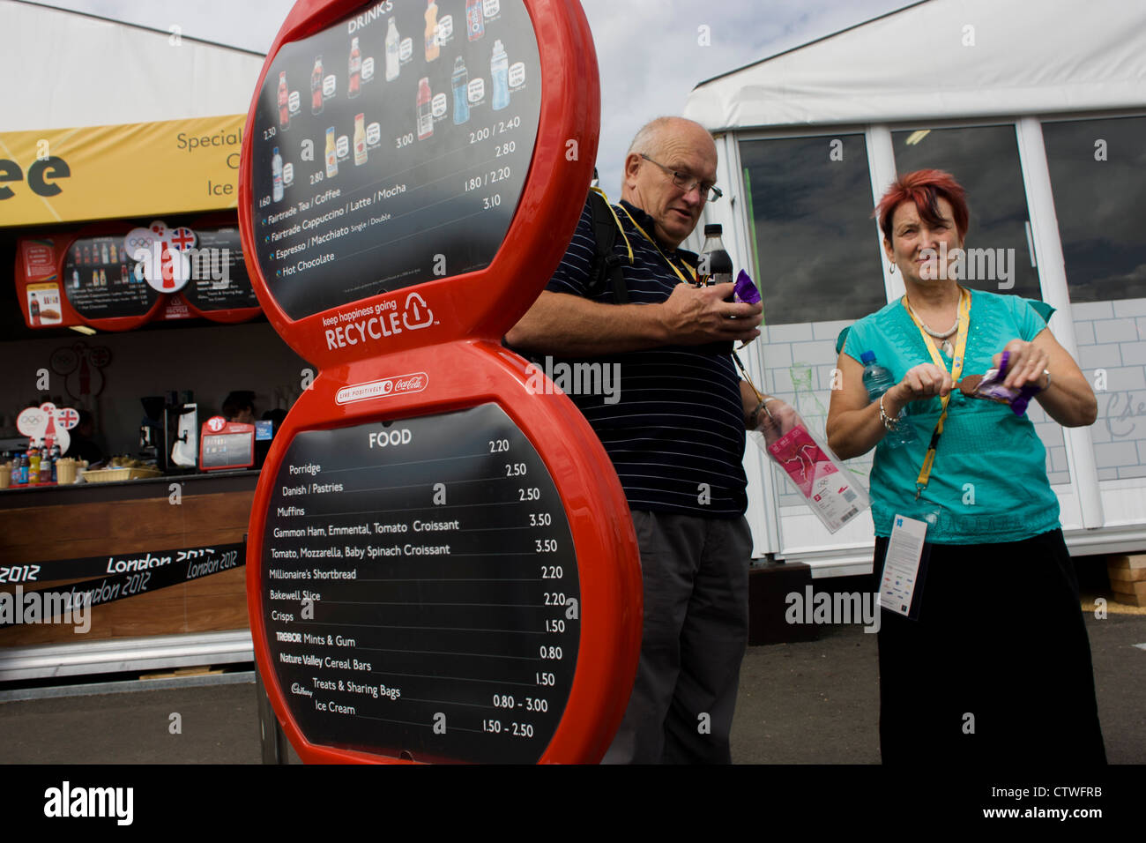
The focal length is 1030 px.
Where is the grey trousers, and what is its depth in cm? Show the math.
Pixel: (687, 641)
Endpoints: (671, 763), (700, 518)
Size in the image = sqrt((700 - 671)**2 + (763 - 518)**2) = 247 px
Actual size ~ 50.6 cm
Depth = focal length * actual size / size in the image = 1030 * 50.6 / 247 = 211.0 cm
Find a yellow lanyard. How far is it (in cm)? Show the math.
Pixel: (954, 377)
Endpoints: (917, 499), (961, 288)
Size in the image = sqrt((961 - 917)**2 + (499 - 288)**2) = 216 px
Actual size ~ 45.7 cm
Depth = focal length * actual size / size in the image = 1030 * 45.7 / 216 = 217.9 cm
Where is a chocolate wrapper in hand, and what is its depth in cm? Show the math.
Pixel: (997, 388)
Endpoints: (963, 378), (1031, 396)
Size in the image = sqrt((1031 - 963)**2 + (396 - 378)**2) = 70 px
Actual size ~ 14.1 cm
Depth = focal length * actual size / size in the image = 1030 * 14.1 / 70 = 207.5 cm
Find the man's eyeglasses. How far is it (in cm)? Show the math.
Pixel: (688, 182)
Endpoints: (641, 156), (720, 197)
Size in the image = sqrt((720 - 641)**2 + (197 - 156)**2) = 89 px
Actual size ~ 19.2 cm
Depth = focal length * actual size / size in the image = 1030 * 19.2 / 89 = 222.2 cm
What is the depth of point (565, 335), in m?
1.803
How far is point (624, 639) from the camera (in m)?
1.318
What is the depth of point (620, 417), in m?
1.999
